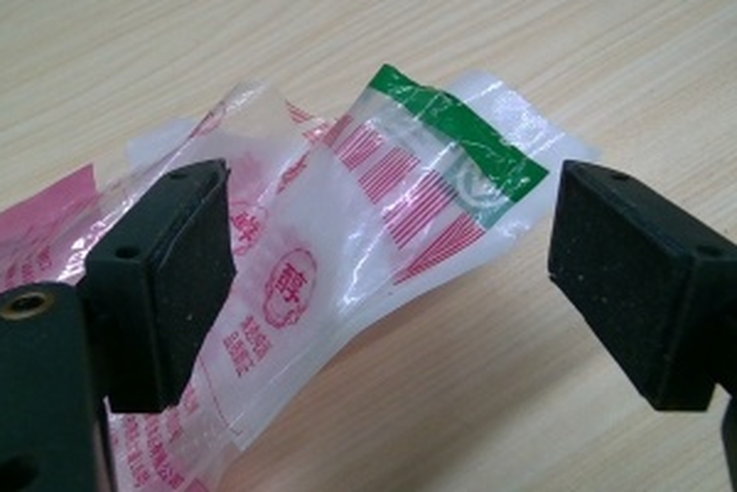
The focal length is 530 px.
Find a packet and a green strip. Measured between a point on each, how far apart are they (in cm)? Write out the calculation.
Packet: pixel (386, 195), depth ≈ 13.3 cm
Green strip: pixel (436, 107), depth ≈ 14.4 cm
Gap across the image ≈ 2.8 cm
Depth gap = 14.4 − 13.3 = 1.1 cm
Total distance = √(gap across the image² + depth gap²) = √(2.8² + 1.1²) = 3.0 cm
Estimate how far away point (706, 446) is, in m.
0.135
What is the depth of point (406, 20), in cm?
26.1
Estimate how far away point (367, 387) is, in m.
0.160
